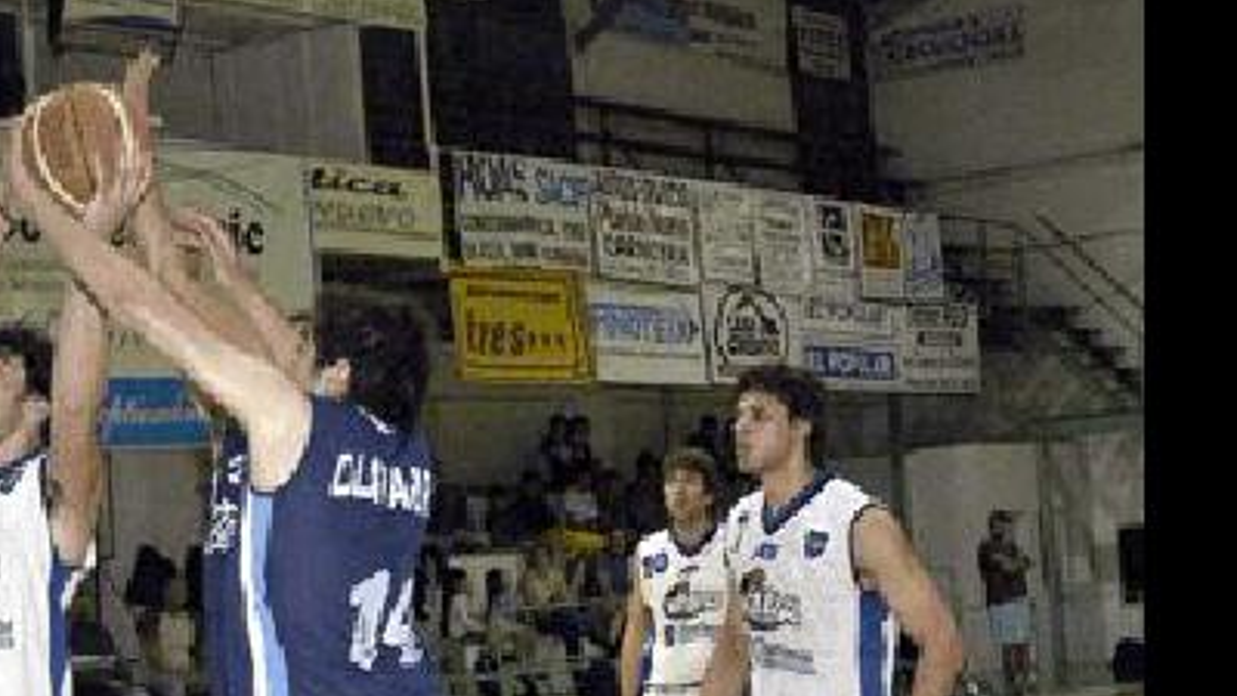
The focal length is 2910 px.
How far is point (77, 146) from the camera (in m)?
5.12
